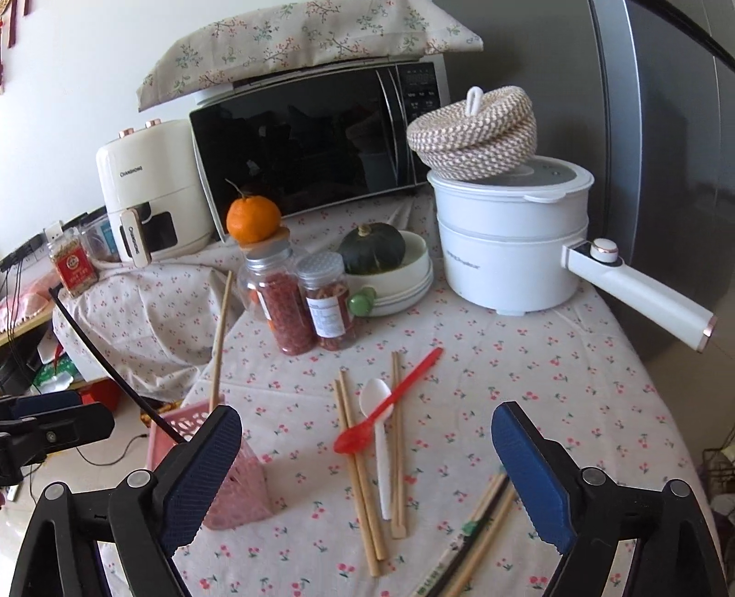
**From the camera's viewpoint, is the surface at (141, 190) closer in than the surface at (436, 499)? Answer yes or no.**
no

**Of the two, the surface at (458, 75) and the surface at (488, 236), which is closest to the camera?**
the surface at (488, 236)

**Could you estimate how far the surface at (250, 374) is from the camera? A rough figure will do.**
44 cm

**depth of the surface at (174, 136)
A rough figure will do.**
54 cm

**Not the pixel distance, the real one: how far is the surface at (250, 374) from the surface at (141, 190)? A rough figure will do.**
44 cm

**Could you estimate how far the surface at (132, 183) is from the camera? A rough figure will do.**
52 cm

